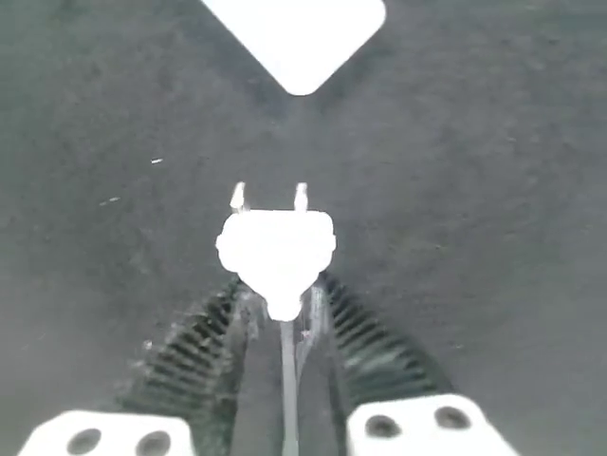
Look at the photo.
- What is the Euclidean distance between the spot at (304, 177) and the spot at (423, 158)? Use mm. A rough figure will do. Digits only.
= 41
- What is the Euclidean distance between the spot at (542, 26) and the spot at (584, 392)? Use mm. A rough figure will do. Digits only.
= 170
- What is the Euclidean distance between the spot at (466, 23) and the spot at (405, 111)? Use mm. A rough figure will do. Digits only.
= 30
- If I'm looking through this camera, how far away is the spot at (405, 111)? Use mm. A rough figure will do. Digits only.
= 140
